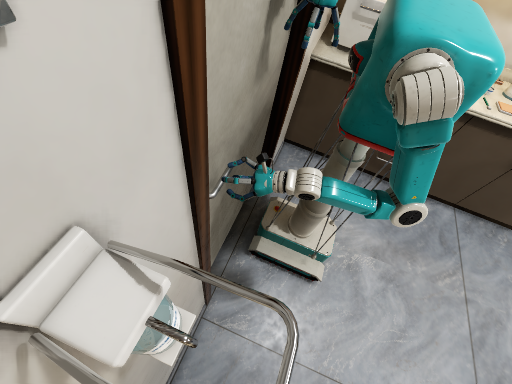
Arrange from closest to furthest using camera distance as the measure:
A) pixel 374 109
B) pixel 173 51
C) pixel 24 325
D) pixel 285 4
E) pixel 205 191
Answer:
pixel 24 325
pixel 173 51
pixel 205 191
pixel 374 109
pixel 285 4

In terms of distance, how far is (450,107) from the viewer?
1.403ft

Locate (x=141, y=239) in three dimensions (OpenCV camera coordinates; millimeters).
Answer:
(-157, 65, 332)

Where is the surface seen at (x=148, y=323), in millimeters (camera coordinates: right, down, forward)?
(-94, 115, 212)

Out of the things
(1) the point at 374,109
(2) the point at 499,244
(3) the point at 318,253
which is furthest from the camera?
(2) the point at 499,244

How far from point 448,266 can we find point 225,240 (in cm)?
165.4

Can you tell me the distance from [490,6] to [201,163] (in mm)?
2166

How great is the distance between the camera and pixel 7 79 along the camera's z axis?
0.12m

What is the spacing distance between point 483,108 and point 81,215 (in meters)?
2.03

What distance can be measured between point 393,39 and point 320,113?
55.52 inches

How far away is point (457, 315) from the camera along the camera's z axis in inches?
62.86

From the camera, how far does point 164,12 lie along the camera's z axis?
0.671ft

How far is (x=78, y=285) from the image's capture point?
212mm

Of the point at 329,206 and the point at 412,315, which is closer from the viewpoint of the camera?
the point at 329,206

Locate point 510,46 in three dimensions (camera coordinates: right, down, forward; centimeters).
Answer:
(166.4, -95.1, 158.2)

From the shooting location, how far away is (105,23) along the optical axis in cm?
16.1

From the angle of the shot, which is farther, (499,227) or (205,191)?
(499,227)

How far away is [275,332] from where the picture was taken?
138.5 centimetres

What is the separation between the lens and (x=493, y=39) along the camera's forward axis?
1.614ft

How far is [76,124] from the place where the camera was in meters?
0.17

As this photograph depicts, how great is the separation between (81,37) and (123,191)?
0.14m

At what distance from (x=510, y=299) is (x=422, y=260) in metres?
0.64

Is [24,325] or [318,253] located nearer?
[24,325]
